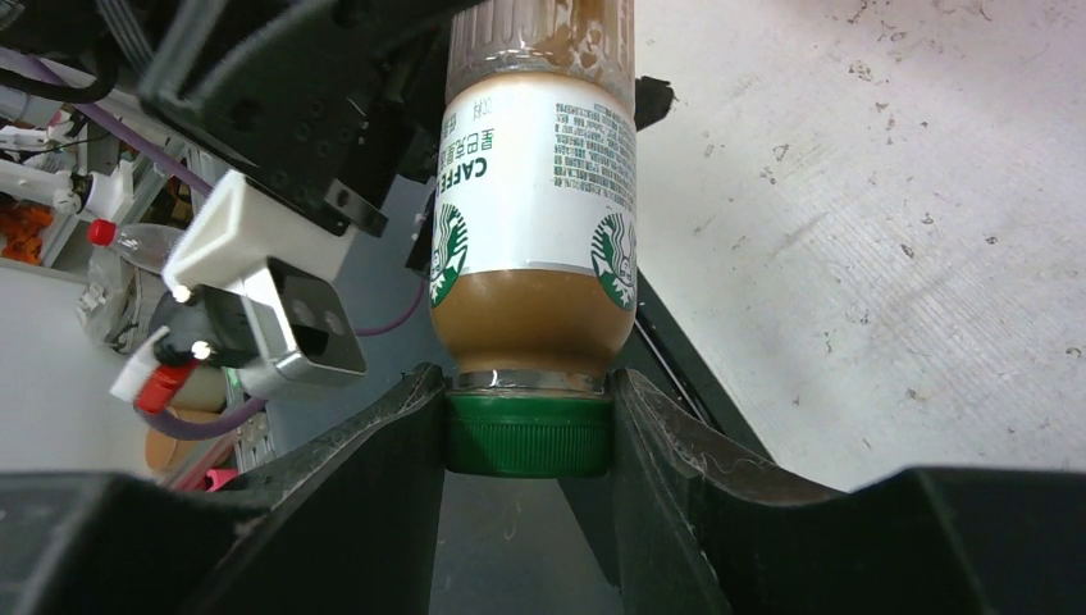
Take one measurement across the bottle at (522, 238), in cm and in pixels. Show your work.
True size ≈ 4.8 cm
Edges: (433, 238), (634, 238)
Size in pixels = 634 - 433 = 201 px
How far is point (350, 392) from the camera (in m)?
0.691
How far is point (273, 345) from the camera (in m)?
0.165
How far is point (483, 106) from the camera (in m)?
0.130
